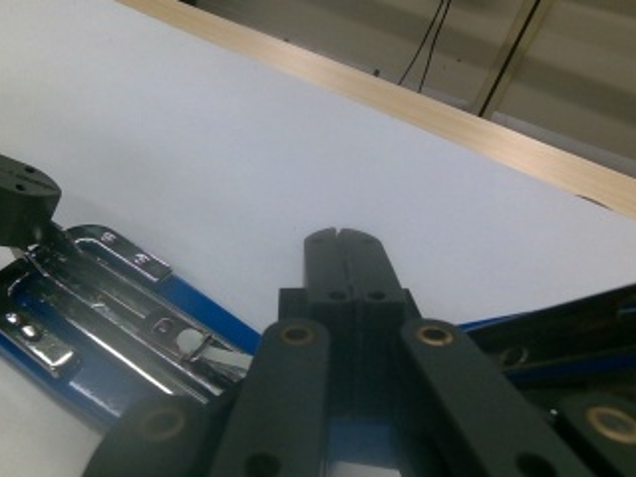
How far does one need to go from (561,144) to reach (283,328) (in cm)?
144.3

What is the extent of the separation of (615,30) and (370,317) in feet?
4.549

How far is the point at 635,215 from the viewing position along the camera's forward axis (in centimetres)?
31.4

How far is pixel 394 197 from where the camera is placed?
24.3cm

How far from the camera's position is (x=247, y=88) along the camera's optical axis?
29.8 cm

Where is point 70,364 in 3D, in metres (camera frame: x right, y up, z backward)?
(-0.077, -0.039, -0.130)

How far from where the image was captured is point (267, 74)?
12.57 inches

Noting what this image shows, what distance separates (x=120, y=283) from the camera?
14.5 cm

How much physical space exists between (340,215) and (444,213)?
0.061m

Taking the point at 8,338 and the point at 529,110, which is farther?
the point at 529,110

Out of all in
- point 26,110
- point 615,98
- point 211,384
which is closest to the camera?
point 211,384

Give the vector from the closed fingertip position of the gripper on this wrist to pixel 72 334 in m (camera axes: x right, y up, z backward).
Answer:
(-0.083, -0.023, -0.023)

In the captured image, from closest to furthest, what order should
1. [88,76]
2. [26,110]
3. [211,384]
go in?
[211,384], [26,110], [88,76]

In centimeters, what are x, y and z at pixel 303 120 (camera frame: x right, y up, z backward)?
(-1.0, 7.7, -28.3)

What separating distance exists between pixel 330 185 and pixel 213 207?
0.067 metres

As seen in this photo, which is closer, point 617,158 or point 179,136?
point 179,136

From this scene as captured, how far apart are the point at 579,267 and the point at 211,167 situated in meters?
0.202

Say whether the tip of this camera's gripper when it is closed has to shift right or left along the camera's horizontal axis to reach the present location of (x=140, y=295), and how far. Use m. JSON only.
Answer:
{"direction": "left", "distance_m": 0.064}

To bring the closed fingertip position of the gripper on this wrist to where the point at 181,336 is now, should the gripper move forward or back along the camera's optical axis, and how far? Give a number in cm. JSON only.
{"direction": "forward", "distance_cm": 2.0}

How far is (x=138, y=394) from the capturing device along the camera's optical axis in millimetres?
131

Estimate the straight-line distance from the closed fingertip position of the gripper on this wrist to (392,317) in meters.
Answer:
0.038

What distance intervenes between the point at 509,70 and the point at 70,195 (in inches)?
52.24

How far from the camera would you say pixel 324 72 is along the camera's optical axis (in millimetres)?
385

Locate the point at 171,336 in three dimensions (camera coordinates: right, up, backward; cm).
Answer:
(-4.6, -3.1, -13.2)

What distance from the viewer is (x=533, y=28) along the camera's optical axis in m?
1.170

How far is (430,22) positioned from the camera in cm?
122.1

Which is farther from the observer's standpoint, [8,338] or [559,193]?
[559,193]
